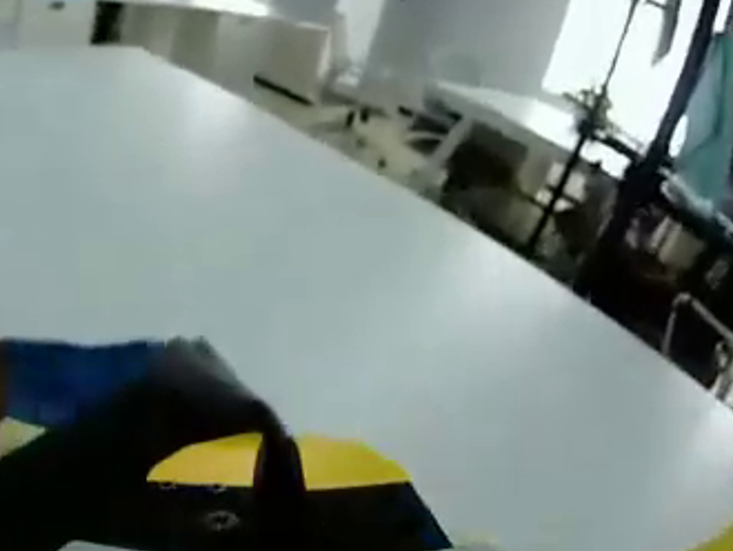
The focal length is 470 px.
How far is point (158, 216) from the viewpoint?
330 millimetres

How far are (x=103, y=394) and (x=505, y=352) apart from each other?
0.274 m

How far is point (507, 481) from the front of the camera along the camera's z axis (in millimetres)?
239

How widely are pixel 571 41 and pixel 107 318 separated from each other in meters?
4.522

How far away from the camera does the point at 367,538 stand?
76mm

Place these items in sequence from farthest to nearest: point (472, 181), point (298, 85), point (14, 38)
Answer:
point (298, 85), point (472, 181), point (14, 38)

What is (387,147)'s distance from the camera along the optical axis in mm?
2440

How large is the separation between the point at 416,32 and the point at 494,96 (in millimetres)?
2452

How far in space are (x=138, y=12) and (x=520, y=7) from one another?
3326 millimetres

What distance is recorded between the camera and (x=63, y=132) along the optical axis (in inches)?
15.37

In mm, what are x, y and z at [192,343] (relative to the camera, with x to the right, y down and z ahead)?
(-93, 38, 241)

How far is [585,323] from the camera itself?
0.433 m

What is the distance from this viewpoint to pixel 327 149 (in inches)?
23.23

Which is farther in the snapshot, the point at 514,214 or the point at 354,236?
the point at 514,214

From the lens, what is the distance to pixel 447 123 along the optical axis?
210.8 centimetres

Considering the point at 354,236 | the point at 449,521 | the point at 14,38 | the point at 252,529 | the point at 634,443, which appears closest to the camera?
the point at 252,529

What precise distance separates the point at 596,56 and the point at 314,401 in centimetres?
445.3

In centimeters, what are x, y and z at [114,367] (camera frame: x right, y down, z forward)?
(-11.9, 4.7, 20.2)

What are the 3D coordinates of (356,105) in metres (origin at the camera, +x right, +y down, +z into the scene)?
(-0.043, -1.145, 3.066)

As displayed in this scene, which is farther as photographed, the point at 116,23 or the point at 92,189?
the point at 116,23

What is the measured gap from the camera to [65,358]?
0.191 m

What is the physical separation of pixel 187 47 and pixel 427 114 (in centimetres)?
149.9

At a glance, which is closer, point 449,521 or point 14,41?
point 449,521
